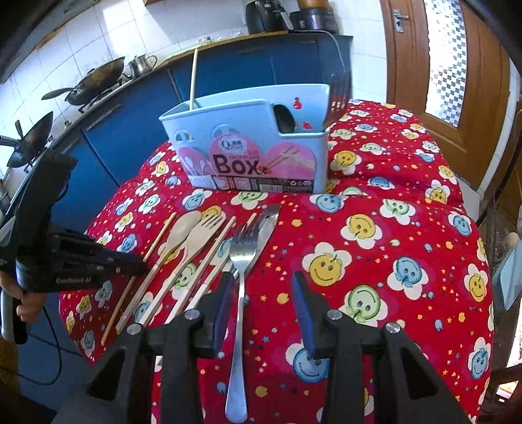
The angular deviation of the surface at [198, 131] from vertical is 8°.
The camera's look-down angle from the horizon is 46°.
